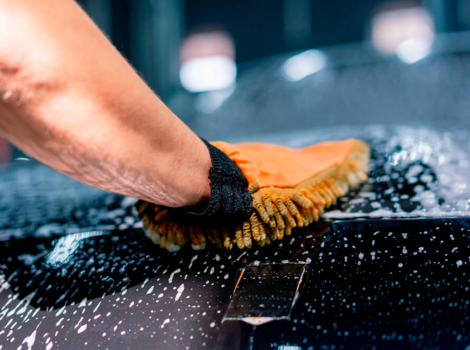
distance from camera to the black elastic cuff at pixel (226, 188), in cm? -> 55.5 centimetres
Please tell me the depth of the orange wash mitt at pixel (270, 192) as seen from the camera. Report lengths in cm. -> 58.9 centimetres
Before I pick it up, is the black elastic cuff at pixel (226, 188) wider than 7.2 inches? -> no
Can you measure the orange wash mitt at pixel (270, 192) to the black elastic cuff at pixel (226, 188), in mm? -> 56 millimetres
